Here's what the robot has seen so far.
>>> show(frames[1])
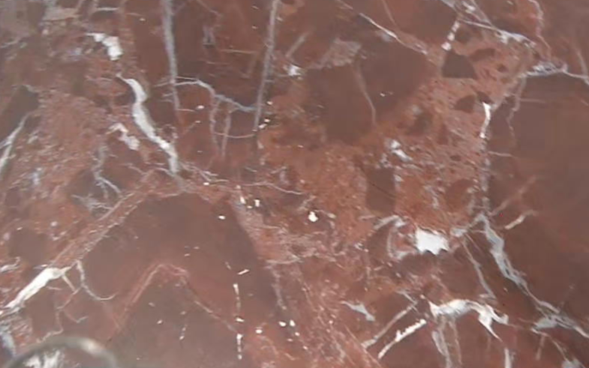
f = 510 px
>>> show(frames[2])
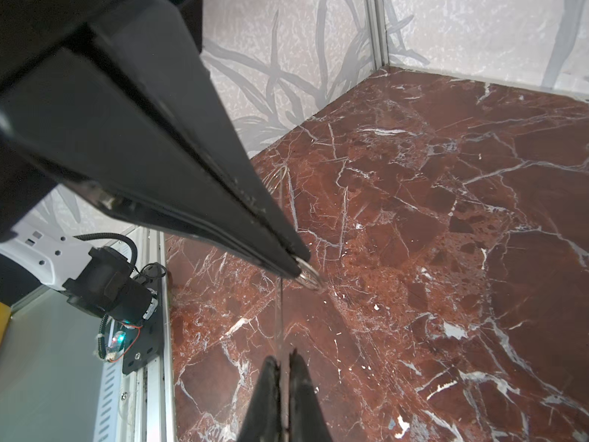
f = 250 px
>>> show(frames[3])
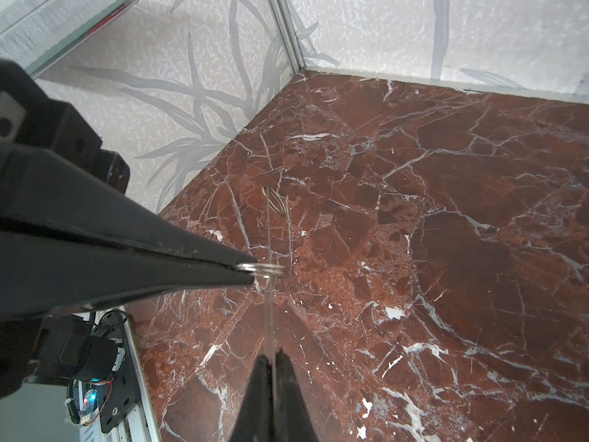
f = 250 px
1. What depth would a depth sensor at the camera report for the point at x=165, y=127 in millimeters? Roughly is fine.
605 mm
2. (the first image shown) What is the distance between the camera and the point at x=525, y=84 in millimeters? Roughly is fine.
334 mm
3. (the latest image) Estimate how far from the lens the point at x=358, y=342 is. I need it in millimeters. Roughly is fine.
313 mm
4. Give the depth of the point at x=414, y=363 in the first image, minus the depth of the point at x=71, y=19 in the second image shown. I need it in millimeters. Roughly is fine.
230 mm
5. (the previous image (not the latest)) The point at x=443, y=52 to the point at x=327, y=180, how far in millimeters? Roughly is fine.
395 mm
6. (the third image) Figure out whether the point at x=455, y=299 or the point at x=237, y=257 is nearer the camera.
The point at x=237, y=257
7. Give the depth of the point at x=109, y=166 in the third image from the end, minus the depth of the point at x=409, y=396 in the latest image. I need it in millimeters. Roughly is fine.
141 mm
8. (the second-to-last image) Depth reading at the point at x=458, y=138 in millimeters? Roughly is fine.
433 mm
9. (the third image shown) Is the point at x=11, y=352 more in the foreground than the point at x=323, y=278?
Yep
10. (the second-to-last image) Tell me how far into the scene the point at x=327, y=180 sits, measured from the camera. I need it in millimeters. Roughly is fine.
493 mm
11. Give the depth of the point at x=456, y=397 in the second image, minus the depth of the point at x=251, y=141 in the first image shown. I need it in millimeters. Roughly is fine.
-145 mm
